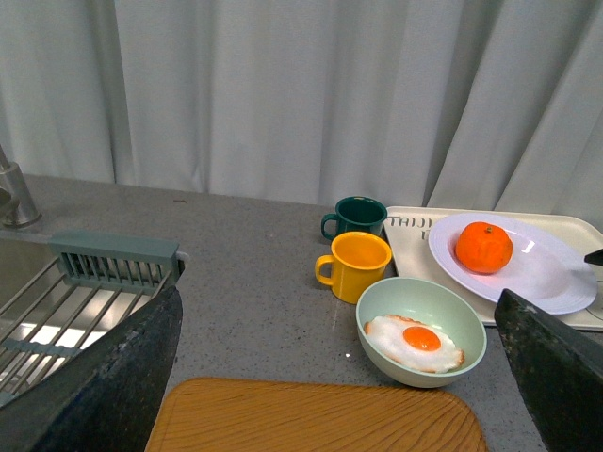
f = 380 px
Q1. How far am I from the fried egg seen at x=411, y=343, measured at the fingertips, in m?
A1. 0.339m from the fingertips.

